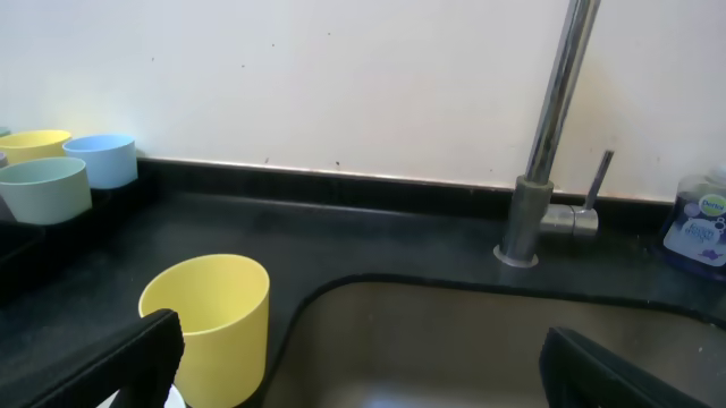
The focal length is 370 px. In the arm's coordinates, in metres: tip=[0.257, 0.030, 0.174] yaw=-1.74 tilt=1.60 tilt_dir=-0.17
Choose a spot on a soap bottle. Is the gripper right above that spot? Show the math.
Soap bottle: pixel (692, 238)
Where the gripper would land: below the picture
Error right in the picture ≈ 0.339 m
Error up in the picture ≈ 0.262 m
Picture right, in the arm's axes = (cos(yaw), sin(yaw)) = (cos(-1.74), sin(-1.74)) = (-0.168, -0.986)
Picture up, in the arm's axes = (-sin(yaw), cos(yaw)) = (0.986, -0.168)
Move = error right · picture right + error up · picture up = 0.339 · (-0.168, -0.986) + 0.262 · (0.986, -0.168) = (0.201, -0.378) m
New position = tip + move = (0.257, 0.030) + (0.201, -0.378) = (0.458, -0.348) m
Distance to move = √(0.201² + (-0.378)²) = 0.428 m
Lined up (within 0.02 m)? 0.428 ≥ 0.02, so no
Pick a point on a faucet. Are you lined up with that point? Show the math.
Faucet: pixel (538, 217)
Where the gripper would land: below the picture
Error right in the picture ≈ 0.172 m
Error up in the picture ≈ 0.258 m
Picture right, in the arm's axes = (cos(yaw), sin(yaw)) = (cos(-1.74), sin(-1.74)) = (-0.168, -0.986)
Picture up, in the arm's axes = (-sin(yaw), cos(yaw)) = (0.986, -0.168)
Move = error right · picture right + error up · picture up = 0.172 · (-0.168, -0.986) + 0.258 · (0.986, -0.168) = (0.225, -0.213) m
New position = tip + move = (0.257, 0.030) + (0.225, -0.213) = (0.482, -0.183) m
Distance to move = √(0.225² + (-0.213)²) = 0.310 m
Lined up (within 0.02 m)? 0.310 ≥ 0.02, so no
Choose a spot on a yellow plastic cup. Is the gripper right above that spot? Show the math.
Yellow plastic cup: pixel (212, 288)
Where the gripper would land: below the picture
Error right in the picture ≈ -0.107 m
Error up in the picture ≈ 0.133 m
Picture right, in the arm's axes = (cos(yaw), sin(yaw)) = (cos(-1.74), sin(-1.74)) = (-0.168, -0.986)
Picture up, in the arm's axes = (-sin(yaw), cos(yaw)) = (0.986, -0.168)
Move = error right · picture right + error up · picture up = -0.107 · (-0.168, -0.986) + 0.133 · (0.986, -0.168) = (0.149, 0.083) m
New position = tip + move = (0.257, 0.030) + (0.149, 0.083) = (0.406, 0.113) m
Distance to move = √(0.149² + 0.083²) = 0.171 m
Lined up (within 0.02 m)? 0.171 ≥ 0.02, so no
